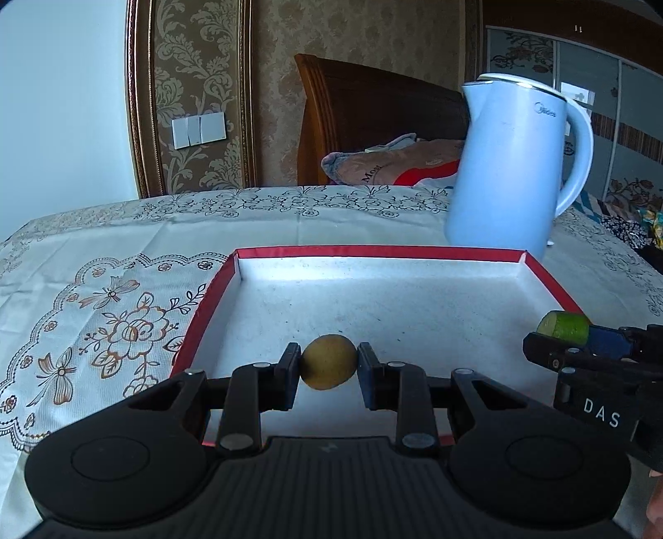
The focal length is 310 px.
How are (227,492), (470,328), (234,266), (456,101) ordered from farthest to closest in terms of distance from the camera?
1. (456,101)
2. (234,266)
3. (470,328)
4. (227,492)

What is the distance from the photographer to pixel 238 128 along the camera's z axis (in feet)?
2.968

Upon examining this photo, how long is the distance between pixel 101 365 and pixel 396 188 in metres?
0.552

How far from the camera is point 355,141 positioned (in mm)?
1210

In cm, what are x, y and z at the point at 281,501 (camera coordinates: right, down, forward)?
(-0.8, 3.9, 4.3)

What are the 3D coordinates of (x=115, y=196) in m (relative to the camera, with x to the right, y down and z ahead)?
(-0.610, -0.227, 0.720)

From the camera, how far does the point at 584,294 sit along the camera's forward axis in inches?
11.58

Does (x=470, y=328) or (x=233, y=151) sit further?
(x=233, y=151)

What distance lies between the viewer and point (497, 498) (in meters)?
0.039

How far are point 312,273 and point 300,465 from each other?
253mm

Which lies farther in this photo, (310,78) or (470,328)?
(310,78)

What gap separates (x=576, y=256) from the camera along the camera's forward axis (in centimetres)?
37.8

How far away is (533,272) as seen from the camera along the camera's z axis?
0.287 metres

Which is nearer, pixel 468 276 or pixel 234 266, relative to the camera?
pixel 234 266

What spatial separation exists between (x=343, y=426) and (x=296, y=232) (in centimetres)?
27.3

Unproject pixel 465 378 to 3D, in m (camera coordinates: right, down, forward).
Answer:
(0.044, 0.033, 0.088)

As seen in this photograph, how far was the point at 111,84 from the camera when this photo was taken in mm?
557

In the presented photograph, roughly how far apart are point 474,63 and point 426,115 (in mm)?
1404

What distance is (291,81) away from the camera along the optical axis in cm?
102.4

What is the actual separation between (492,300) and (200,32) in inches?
38.98

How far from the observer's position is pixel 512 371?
0.207 m

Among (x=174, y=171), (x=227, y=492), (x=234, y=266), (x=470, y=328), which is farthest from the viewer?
(x=174, y=171)

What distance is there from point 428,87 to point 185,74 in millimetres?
1564
